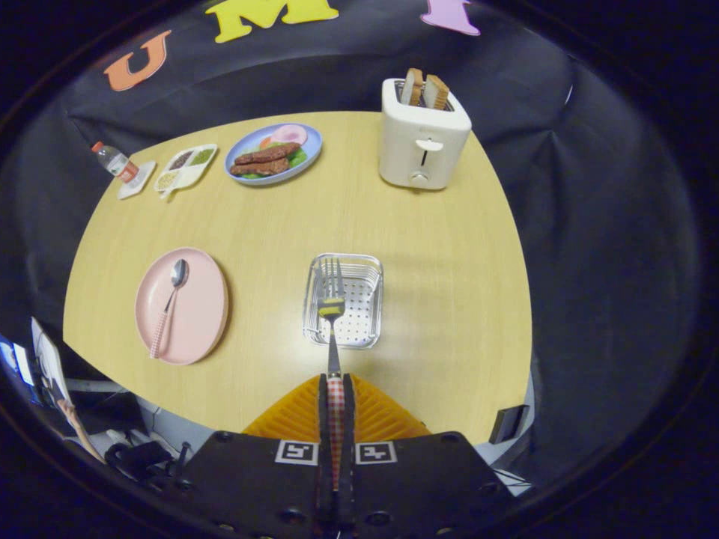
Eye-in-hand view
Question: Camera-wise, the small divided tray at (185, 167) or the white toaster at (422, 138), which is closer?
Answer: the white toaster

Question: Which is farther from the spot the photo was taken from, the spoon at (170, 306) or the spot at (229, 199)?
Answer: the spot at (229, 199)

Question: From the viewpoint of this shot, is the spot at (383, 210) under 10 inches away? True or false?
Answer: false

Question: What margin of depth does the spot at (535, 241) have over the pink plate at (202, 299)? (Unit: inches)
Answer: about 16.0 inches

Question: Let me know the depth of the table at (443, 314). (Unit: inches)
Answer: about 13.1 inches

